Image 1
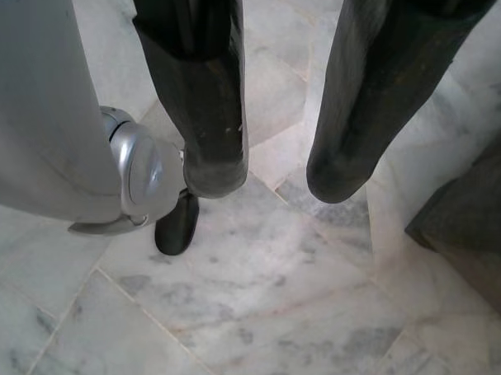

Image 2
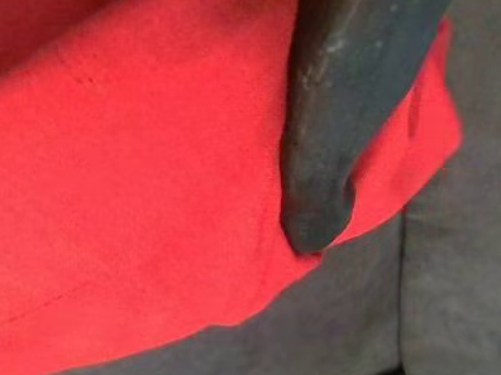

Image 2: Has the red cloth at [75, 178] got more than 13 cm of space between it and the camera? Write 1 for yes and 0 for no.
0

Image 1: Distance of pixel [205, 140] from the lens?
7.0 cm.

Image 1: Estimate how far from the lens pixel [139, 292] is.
58.0 cm.

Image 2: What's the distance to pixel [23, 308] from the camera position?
6.7 cm.

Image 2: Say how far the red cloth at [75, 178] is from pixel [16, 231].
1.1 cm.

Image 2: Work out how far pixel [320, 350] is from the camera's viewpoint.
53.2 cm.

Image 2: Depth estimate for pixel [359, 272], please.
46.4 cm.

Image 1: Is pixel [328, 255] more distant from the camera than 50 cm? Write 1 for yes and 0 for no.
1

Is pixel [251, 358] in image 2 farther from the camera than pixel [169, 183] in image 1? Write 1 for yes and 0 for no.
1

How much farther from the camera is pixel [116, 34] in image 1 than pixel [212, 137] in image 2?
55.6 cm.

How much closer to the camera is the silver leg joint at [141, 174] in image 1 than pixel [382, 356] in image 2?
30.8 cm.

